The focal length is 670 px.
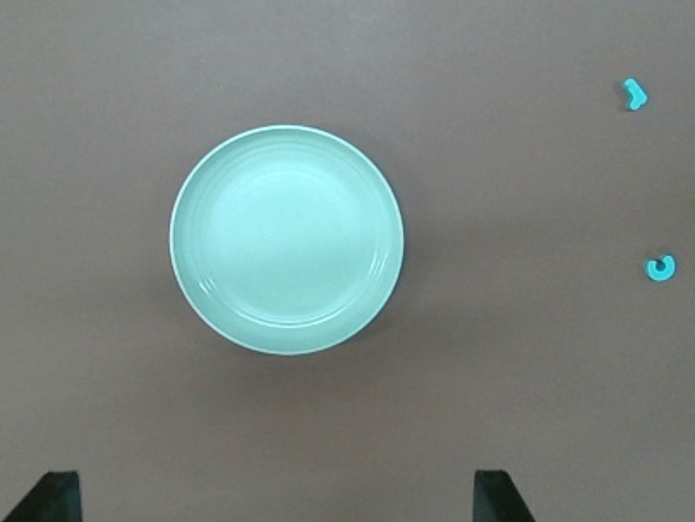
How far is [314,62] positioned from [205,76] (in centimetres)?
9.4

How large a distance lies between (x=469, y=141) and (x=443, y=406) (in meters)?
0.243

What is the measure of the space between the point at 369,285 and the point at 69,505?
0.445m

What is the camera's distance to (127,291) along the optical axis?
1.931 ft

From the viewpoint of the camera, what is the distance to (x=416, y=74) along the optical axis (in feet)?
1.836

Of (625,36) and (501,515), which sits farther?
(625,36)

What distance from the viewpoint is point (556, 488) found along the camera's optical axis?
0.649 meters

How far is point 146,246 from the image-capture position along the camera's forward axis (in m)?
0.581

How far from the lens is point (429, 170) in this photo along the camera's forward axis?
22.75 inches

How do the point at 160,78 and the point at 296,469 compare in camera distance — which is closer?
the point at 160,78

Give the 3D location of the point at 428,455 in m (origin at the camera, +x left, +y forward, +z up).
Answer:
(-0.075, 0.635, -0.183)

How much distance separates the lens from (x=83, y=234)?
1.889 ft

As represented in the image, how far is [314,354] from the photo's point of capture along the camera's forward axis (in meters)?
0.609

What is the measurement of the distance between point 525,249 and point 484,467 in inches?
8.34

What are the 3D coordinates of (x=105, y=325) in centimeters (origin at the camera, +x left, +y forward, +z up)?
(21.9, 59.4, -5.8)

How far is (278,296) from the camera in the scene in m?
0.588
